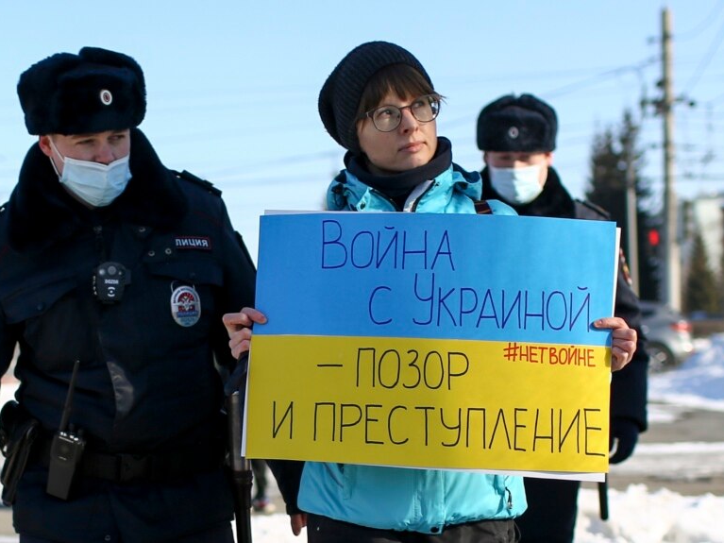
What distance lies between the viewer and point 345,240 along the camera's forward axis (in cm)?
277

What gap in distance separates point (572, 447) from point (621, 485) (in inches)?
281

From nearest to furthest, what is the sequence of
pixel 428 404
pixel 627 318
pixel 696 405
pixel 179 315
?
pixel 428 404, pixel 179 315, pixel 627 318, pixel 696 405

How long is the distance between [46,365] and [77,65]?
84cm

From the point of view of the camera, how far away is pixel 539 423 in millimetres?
2626

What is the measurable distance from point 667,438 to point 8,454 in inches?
418

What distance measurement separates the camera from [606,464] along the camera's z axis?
8.66 feet

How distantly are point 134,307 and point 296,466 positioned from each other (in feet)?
2.12

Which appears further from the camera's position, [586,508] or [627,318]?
[586,508]

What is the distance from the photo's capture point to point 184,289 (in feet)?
10.3

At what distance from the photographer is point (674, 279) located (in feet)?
103

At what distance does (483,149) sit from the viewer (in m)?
4.53

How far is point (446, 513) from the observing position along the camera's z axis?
264cm

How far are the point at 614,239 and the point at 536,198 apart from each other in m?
1.67

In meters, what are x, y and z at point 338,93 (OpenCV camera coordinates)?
(-0.06, -0.46, 2.91)

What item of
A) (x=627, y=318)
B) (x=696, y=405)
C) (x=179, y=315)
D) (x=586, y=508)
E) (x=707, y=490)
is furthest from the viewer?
(x=696, y=405)

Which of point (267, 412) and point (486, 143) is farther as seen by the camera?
point (486, 143)

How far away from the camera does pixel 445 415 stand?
2.63 meters

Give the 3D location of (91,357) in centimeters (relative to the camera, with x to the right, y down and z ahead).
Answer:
(-74, 23, 304)

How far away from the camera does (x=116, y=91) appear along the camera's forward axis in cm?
304

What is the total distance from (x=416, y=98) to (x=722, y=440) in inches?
416

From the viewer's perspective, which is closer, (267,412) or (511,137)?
(267,412)

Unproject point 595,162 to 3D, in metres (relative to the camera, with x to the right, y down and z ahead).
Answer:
(11.56, -5.38, 55.69)
